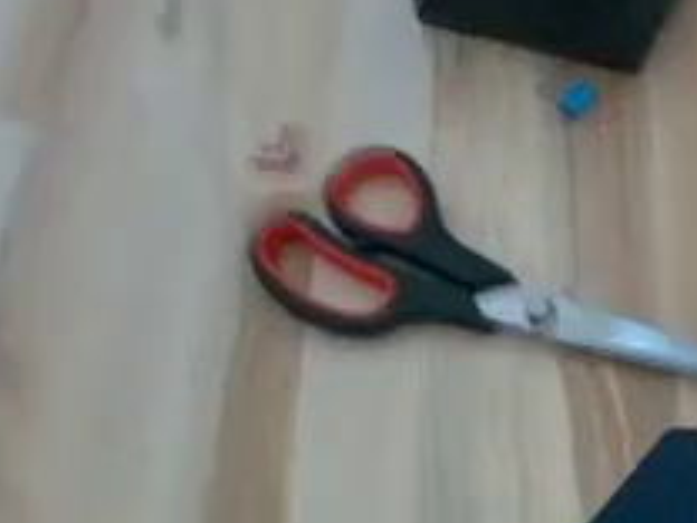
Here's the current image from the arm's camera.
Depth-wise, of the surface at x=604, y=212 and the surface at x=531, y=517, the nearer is the surface at x=531, y=517.
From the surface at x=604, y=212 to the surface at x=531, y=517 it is 12.0 cm.
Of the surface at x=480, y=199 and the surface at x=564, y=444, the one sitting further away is the surface at x=480, y=199.
